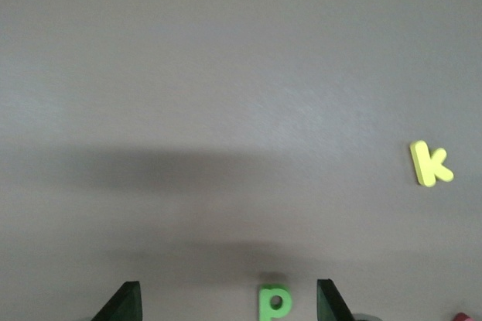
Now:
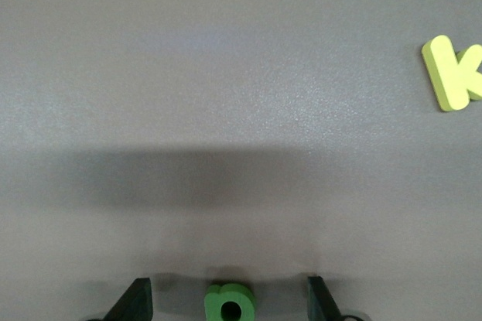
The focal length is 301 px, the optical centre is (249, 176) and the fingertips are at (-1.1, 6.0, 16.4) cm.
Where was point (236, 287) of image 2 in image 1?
[279, 285]
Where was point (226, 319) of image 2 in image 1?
[272, 306]
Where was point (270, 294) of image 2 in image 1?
[293, 287]
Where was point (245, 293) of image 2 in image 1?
[285, 289]
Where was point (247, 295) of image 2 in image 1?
[287, 290]
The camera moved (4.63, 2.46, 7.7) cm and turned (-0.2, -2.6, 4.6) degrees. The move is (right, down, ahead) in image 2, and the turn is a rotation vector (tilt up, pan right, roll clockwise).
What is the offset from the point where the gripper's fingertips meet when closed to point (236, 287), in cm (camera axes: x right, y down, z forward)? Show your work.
Match in image 1: (279, 285)
Lens distortion: small
With the camera's turn undone = (279, 285) rotated by (0.2, 2.6, -4.6) degrees = (301, 281)
Disparity in x = 301 - 236 = 65 px
Pixels from centre = 301 - 249 = 52 px
Depth = (focal length * move right - pixels from centre * move ahead) / disparity = (301 * 4.63 - 52 * 7.7) / 65 = (1393.63 - 400.4) / 65 = 993.23 / 65 = 15.3 cm
Right of the camera = (x - centre x) * depth / focal length = (236 - 249) * 15.3 / 301 = -0.7 cm
Down from the camera = (y - centre y) * depth / focal length = (287 - 176) * 15.3 / 301 = 5.6 cm
Offset = (right, down, depth) - fingertips = (-0.7, 5.6, 15.3) - (-1.1, 6.0, 16.4) = (0.4, -0.4, -1.1) cm
Is that point where the fingertips would close? yes
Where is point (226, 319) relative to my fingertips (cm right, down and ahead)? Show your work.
Match in image 1: (272, 306)
Lens distortion: small
With the camera's turn undone = (272, 306) rotated by (0.2, 2.6, -4.6) degrees = (296, 303)
Disparity in x = 296 - 226 = 70 px
Pixels from centre = 296 - 249 = 47 px
Depth = (focal length * move right - pixels from centre * move ahead) / disparity = (301 * 4.63 - 47 * 7.7) / 70 = (1393.63 - 361.9) / 70 = 1031.73 / 70 = 14.7 cm
Right of the camera = (x - centre x) * depth / focal length = (226 - 249) * 14.7 / 301 = -1.1 cm
Down from the camera = (y - centre y) * depth / focal length = (319 - 176) * 14.7 / 301 = 7.0 cm
Offset = (right, down, depth) - fingertips = (-1.1, 7.0, 14.7) - (-1.1, 6.0, 16.4) = (0.0, 1.0, -1.7) cm
Is that point where the fingertips would close? yes
